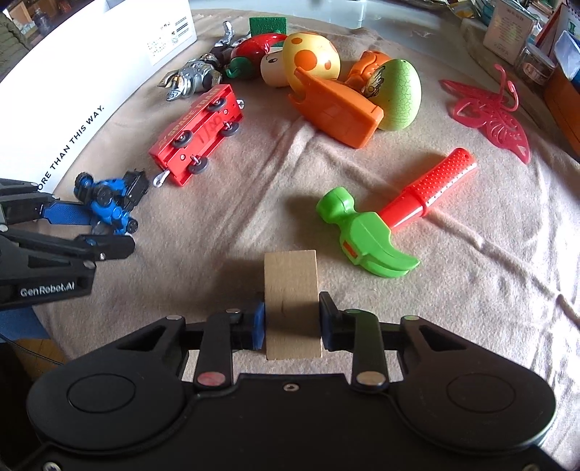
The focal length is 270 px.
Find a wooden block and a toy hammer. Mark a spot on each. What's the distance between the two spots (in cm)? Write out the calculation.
Wooden block: pixel (290, 275), depth ~ 12.7 cm
Toy hammer: pixel (365, 233), depth ~ 15.5 cm
Gap in the image plane ~ 4.8 cm
Depth gap = 15.5 - 12.7 = 2.8 cm
Distance = sqrt(gap in the image plane**2 + depth gap**2) = sqrt(4.8**2 + 2.8**2) = 5.6 cm
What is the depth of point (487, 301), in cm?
15.7
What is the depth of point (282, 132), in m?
0.209
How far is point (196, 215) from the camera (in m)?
0.187
